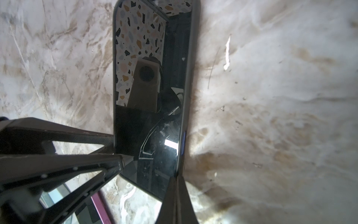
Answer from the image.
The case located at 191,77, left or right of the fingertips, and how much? 0.4 inches right
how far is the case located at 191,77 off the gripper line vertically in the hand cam 2.7 inches up
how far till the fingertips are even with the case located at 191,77 approximately 1.0 inches
